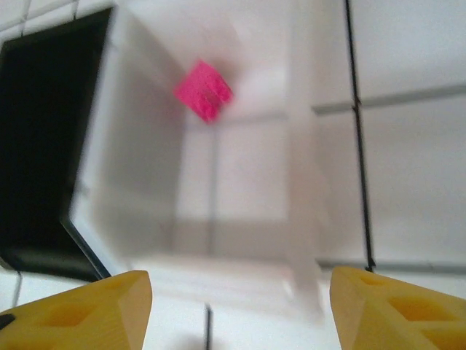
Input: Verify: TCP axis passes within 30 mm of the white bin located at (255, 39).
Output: No
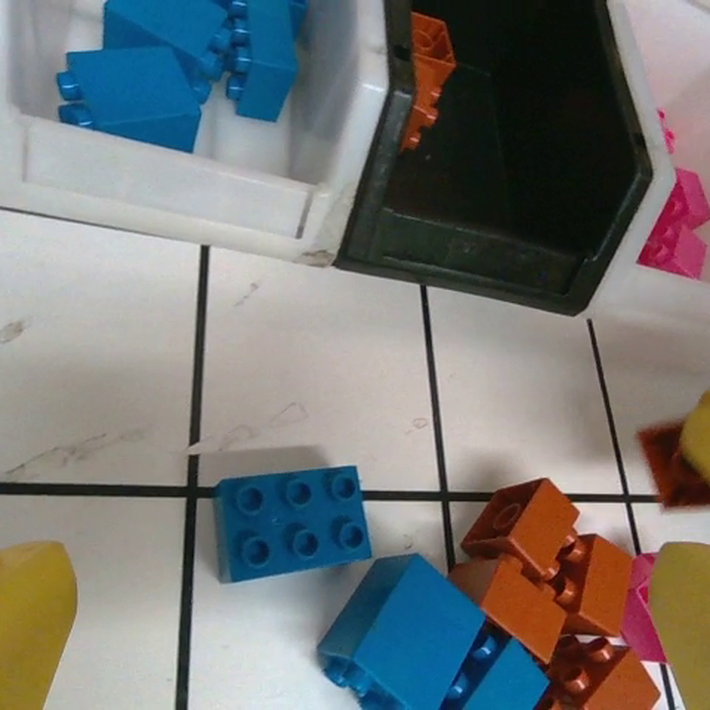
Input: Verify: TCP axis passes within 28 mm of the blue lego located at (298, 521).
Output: No
